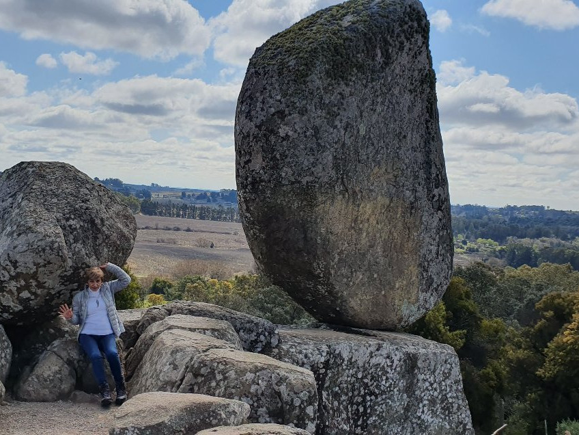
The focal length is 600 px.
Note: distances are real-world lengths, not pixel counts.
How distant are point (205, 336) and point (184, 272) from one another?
66642 mm

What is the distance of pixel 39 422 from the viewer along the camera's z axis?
7628 millimetres

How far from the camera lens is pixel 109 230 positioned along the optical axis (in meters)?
9.90

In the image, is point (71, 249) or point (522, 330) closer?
point (71, 249)

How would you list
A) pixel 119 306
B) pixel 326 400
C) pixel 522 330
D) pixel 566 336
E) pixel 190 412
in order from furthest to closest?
pixel 522 330
pixel 566 336
pixel 119 306
pixel 326 400
pixel 190 412

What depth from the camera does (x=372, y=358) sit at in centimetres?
943

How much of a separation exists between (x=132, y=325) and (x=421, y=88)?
21.9ft

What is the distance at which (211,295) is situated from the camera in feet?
124

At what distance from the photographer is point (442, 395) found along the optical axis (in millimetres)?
10089

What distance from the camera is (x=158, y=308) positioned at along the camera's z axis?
33.6 feet

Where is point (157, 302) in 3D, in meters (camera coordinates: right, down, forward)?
(-7.72, 4.97, 35.13)

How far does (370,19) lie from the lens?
976 centimetres

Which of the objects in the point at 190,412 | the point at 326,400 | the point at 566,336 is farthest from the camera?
the point at 566,336

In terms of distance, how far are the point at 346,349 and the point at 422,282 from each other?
2611mm

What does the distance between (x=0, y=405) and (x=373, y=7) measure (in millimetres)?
8186

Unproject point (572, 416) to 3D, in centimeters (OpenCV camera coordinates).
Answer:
(1217, 853, 2568)

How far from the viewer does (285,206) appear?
9.05 m

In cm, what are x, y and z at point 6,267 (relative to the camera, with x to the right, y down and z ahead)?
(-413, 73, 879)

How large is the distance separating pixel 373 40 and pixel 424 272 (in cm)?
430

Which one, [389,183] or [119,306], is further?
[119,306]

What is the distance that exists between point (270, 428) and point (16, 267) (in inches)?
208

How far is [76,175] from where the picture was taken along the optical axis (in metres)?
10.2
